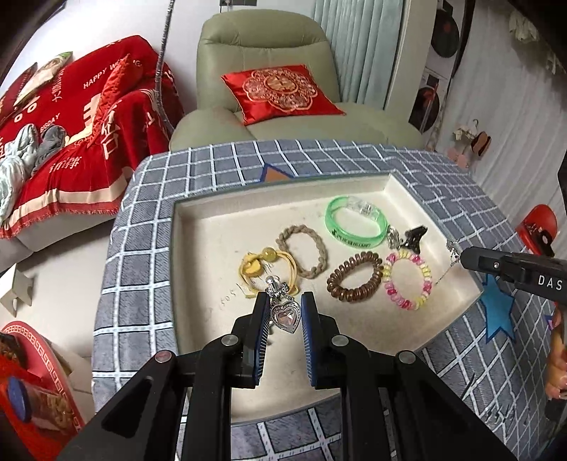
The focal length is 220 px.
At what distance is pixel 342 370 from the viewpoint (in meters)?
0.064

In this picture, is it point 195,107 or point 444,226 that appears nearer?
point 444,226

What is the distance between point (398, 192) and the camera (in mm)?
274

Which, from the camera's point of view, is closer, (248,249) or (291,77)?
(248,249)

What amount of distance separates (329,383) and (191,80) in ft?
5.190

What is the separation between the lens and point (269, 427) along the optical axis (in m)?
0.117

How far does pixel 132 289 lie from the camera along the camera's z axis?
0.570ft

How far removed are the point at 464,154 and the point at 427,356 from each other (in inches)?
92.53

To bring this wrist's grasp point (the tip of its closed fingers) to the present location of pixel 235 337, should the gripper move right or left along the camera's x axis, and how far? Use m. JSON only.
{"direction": "left", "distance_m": 0.019}

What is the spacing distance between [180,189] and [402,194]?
1.004 ft

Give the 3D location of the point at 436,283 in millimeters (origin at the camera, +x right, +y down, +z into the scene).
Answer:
(171, 46, 204)

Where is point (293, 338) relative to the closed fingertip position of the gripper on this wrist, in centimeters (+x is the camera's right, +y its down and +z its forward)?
(0.6, 4.1, 3.1)

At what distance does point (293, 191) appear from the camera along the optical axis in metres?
0.251

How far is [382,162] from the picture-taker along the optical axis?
1.204 feet

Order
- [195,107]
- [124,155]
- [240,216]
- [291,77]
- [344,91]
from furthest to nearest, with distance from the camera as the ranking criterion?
[195,107]
[344,91]
[291,77]
[124,155]
[240,216]

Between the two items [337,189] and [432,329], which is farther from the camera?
[337,189]

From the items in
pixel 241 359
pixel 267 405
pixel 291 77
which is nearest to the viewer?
pixel 241 359

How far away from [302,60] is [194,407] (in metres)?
1.298

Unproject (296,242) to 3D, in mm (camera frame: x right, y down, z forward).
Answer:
(10, -1, 223)

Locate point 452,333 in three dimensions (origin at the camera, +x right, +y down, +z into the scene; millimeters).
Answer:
(176, 96, 167)

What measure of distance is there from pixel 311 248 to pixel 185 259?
12.5 centimetres

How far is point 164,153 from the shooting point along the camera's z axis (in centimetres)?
33.3

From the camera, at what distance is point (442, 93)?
4.233ft

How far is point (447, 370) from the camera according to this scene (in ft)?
0.466

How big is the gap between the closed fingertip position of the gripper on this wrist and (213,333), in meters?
0.075

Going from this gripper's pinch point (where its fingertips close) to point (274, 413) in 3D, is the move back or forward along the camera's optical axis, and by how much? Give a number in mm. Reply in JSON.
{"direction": "back", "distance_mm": 29}

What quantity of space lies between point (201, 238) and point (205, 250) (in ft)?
0.059
